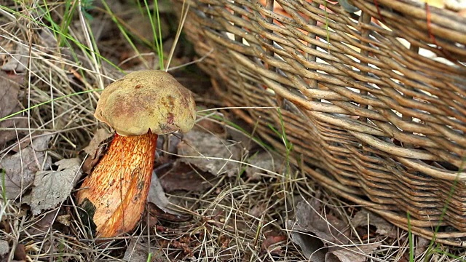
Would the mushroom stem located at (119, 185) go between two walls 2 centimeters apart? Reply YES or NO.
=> NO
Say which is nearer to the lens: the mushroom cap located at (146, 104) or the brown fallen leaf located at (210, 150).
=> The mushroom cap
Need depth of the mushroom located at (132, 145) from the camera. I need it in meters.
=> ~0.559 meters
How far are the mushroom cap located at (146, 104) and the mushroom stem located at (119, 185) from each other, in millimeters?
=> ~75 millimeters
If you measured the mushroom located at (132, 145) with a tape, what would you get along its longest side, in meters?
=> ~0.128 meters
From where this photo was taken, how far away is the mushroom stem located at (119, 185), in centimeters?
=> ~56.5 centimeters
